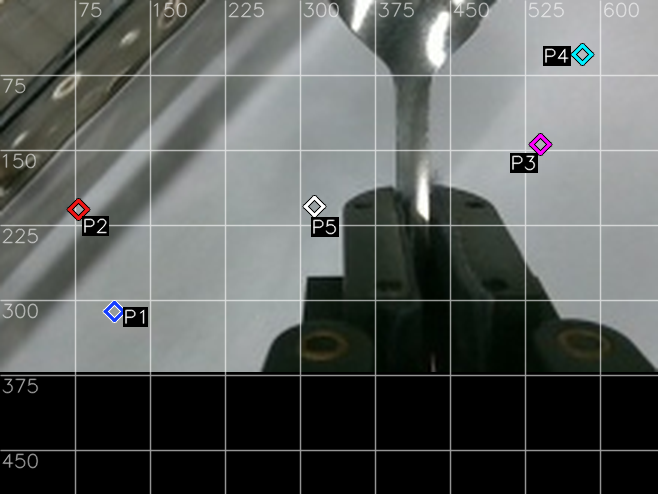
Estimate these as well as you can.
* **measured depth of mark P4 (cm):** 16
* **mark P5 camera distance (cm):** 16
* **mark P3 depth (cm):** 16
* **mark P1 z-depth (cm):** 15
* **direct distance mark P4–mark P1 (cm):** 13
